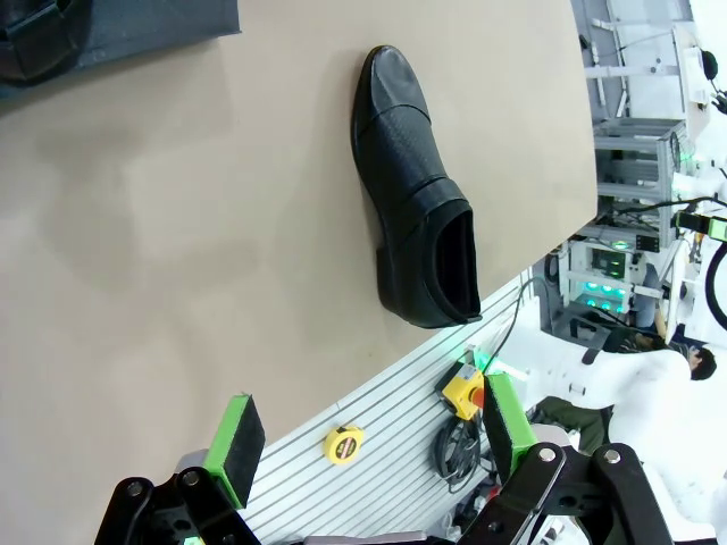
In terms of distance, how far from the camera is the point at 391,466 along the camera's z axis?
0.720 meters

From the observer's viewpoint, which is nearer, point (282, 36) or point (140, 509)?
point (140, 509)

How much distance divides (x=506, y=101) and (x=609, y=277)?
247.7cm

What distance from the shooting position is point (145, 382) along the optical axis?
29.8cm

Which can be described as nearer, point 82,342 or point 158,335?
point 82,342

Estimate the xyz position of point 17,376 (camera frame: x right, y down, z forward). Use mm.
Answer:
(-264, 74, 229)

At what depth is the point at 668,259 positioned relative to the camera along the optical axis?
2164mm

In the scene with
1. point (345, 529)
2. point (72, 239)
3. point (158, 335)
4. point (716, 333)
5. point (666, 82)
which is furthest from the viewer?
point (666, 82)

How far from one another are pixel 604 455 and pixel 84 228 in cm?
32.0

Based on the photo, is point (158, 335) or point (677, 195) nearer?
point (158, 335)

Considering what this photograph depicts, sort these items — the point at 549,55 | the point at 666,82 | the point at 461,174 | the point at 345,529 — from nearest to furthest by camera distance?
the point at 461,174 < the point at 549,55 < the point at 345,529 < the point at 666,82

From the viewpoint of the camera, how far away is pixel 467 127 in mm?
463

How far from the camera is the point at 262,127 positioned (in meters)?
0.318

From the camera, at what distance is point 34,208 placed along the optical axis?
0.222 m

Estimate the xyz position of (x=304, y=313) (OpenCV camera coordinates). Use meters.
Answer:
(-0.055, 0.032, 0.380)

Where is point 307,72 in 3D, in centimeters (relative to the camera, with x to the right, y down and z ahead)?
(-5.0, -18.2, 33.0)

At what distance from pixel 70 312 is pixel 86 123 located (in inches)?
5.48

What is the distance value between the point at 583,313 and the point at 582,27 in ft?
7.215

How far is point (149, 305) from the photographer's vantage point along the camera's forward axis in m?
0.291

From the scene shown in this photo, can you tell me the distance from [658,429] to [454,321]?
510mm

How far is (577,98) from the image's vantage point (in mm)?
629

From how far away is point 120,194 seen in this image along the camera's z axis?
26.1cm

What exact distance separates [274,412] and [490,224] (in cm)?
35.5
